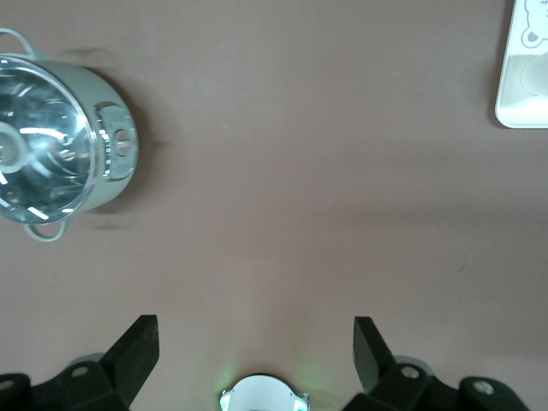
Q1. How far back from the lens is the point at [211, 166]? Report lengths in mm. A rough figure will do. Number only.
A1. 597

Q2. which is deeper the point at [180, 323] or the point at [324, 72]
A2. point at [180, 323]

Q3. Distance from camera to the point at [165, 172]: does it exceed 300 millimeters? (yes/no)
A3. yes

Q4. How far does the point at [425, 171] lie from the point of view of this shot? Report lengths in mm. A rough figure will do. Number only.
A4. 562

